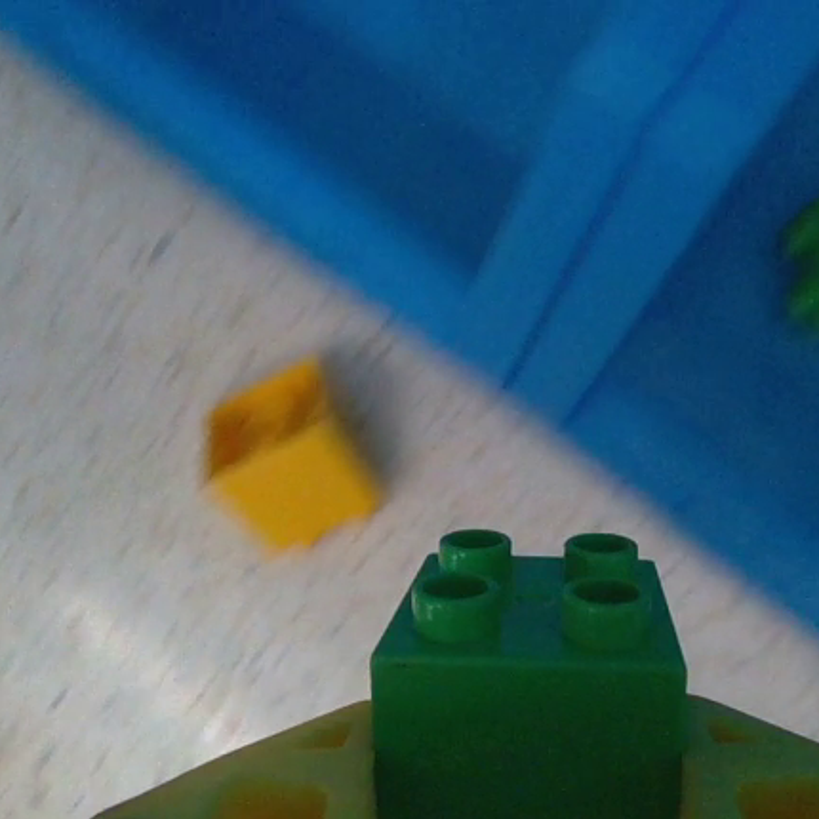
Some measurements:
With equal real widths, which would appear narrower in the image: the green brick near column 530, row 686 or the yellow lego near column 284, row 465?
the yellow lego

With 12 o'clock as straight ahead, which is closer to the direction of the yellow lego near column 284, row 465 for a viewer in front of the camera looking back at it: 3 o'clock or 9 o'clock?
3 o'clock

Mirror the photo across its vertical centre line. From the yellow lego near column 284, row 465, which way is the green brick near column 530, row 686 now, right or left?
left

Relative to the green brick near column 530, row 686, does the yellow lego near column 284, row 465 belong to the foreground or the background of the shot?
the background

